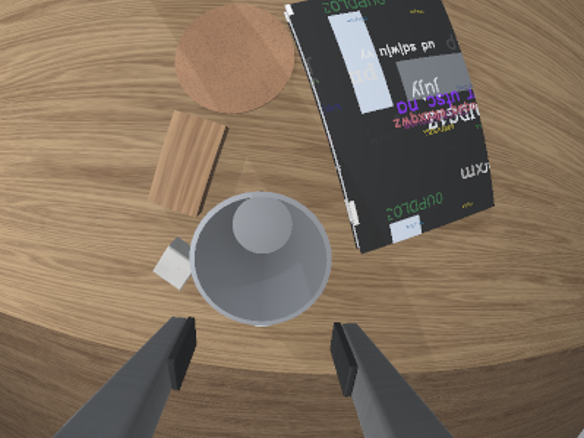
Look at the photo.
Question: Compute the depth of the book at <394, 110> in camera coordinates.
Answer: approx. 244 mm

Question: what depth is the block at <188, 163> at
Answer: approx. 232 mm

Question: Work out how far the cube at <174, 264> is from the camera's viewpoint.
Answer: approx. 243 mm

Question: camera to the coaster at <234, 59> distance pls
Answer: approx. 235 mm

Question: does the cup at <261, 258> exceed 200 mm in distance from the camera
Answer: yes

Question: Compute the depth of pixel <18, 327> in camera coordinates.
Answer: approx. 1171 mm

